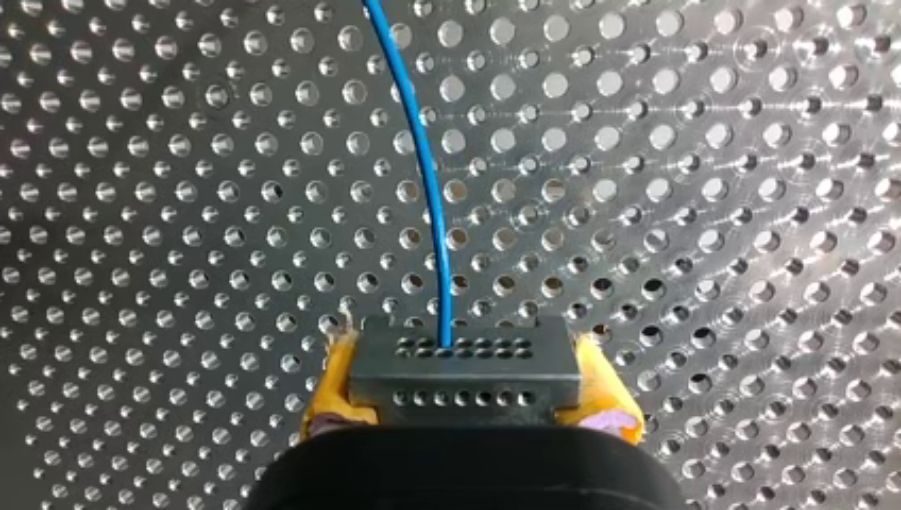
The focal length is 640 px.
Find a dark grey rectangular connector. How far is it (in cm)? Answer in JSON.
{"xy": [496, 381], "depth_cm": 10.9}
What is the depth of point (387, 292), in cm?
27.9
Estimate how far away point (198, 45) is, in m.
0.264
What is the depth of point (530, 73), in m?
0.244
